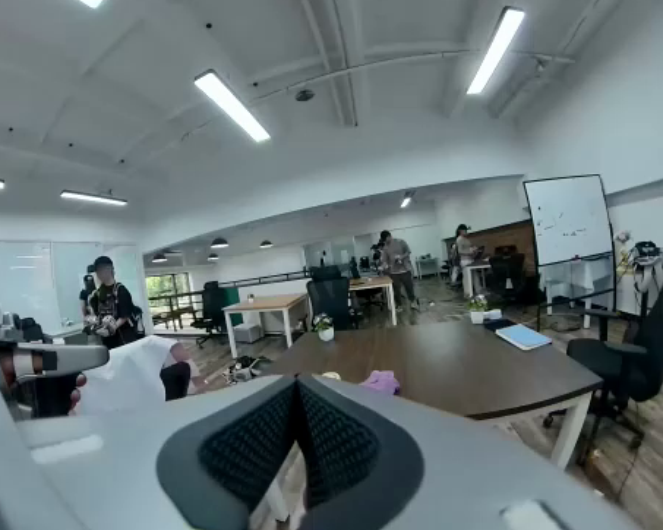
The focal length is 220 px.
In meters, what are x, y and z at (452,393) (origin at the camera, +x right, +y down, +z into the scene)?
(0.378, 0.383, 0.587)

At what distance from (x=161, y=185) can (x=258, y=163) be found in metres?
2.668

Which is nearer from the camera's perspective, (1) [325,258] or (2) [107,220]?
(2) [107,220]

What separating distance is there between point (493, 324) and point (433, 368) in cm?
52.3

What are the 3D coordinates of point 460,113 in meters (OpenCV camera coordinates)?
(2.285, -2.572, 3.177)

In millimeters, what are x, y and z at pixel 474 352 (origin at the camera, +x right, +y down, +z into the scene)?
(592, 348, 806)

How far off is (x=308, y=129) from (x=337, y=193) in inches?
53.33

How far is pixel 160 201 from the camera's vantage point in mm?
4208

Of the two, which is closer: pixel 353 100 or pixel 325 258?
pixel 353 100

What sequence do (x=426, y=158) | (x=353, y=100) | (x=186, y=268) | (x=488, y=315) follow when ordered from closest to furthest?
1. (x=488, y=315)
2. (x=353, y=100)
3. (x=426, y=158)
4. (x=186, y=268)

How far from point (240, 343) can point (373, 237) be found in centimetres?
421.2

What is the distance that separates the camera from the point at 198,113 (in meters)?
2.662

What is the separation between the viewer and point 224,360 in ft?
9.237

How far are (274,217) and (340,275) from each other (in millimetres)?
1931

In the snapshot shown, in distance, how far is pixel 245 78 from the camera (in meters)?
2.230

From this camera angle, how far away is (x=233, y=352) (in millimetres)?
2880

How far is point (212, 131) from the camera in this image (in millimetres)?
3122

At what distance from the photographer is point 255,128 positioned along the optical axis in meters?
2.218

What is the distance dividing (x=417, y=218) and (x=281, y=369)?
19.873 ft

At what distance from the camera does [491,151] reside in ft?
10.199

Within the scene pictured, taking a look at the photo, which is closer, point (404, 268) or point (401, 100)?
point (401, 100)

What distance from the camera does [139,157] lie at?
10.050ft

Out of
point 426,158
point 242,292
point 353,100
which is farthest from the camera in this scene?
point 242,292
